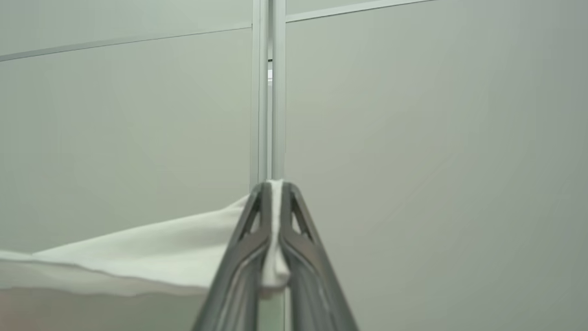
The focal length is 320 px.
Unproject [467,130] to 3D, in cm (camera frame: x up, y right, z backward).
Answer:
(6.9, 34.6, -64.6)

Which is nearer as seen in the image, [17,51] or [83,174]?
[83,174]

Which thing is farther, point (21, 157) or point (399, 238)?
point (21, 157)

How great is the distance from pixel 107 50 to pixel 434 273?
948 millimetres

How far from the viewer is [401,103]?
68.1cm

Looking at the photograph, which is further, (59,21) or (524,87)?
(59,21)

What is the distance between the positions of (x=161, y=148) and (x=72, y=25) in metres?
0.475

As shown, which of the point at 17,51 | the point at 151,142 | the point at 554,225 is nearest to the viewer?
the point at 554,225

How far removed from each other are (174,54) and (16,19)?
0.550 m

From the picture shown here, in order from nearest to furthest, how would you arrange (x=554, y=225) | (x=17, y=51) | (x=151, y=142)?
(x=554, y=225) → (x=151, y=142) → (x=17, y=51)

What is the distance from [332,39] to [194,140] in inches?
15.56

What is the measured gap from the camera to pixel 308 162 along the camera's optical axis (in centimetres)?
69.6

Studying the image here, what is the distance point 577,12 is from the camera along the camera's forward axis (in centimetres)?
64.4

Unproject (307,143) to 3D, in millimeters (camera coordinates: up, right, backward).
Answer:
(48, 31, -704)

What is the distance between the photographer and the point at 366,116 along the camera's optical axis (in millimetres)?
691

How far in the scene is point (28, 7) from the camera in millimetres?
894

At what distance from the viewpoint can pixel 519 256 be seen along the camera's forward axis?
1.920 feet

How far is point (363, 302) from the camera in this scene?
616 millimetres

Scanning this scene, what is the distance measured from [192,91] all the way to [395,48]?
47.7 cm

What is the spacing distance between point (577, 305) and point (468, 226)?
22.2cm

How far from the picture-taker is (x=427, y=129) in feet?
2.171

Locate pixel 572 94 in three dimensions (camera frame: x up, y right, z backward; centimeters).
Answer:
(13.8, 53.8, -62.1)

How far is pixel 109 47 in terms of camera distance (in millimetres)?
834
